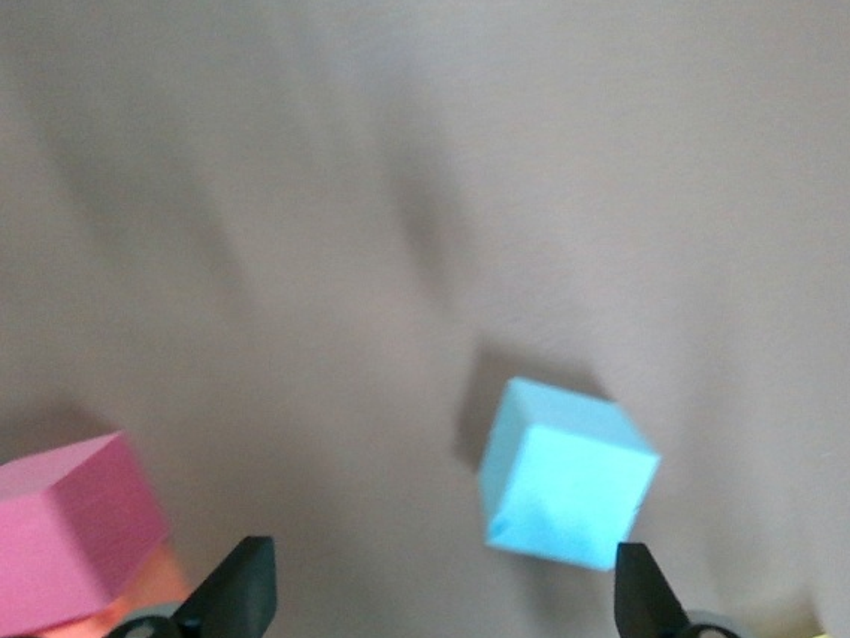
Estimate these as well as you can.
A sideways reach starts at the blue block near (x=565, y=474) and ends at the pink-red block near (x=81, y=517). Which image direction is that, right or left? -> left
Suppose something hits the pink-red block near (x=81, y=517) on the side opposite the blue block near (x=565, y=474). Does the pink-red block near (x=81, y=517) move left or right in the image? -> right
